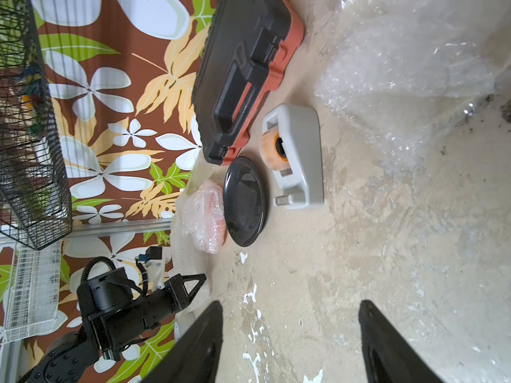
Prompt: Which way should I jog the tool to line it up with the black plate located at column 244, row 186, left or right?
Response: left

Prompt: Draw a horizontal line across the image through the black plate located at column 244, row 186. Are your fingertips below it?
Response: yes

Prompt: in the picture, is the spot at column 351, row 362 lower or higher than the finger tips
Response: lower

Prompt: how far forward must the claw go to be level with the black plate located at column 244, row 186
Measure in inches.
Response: 11.6

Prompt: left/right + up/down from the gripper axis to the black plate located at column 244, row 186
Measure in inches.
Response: 3.3 to the left / 3.3 down

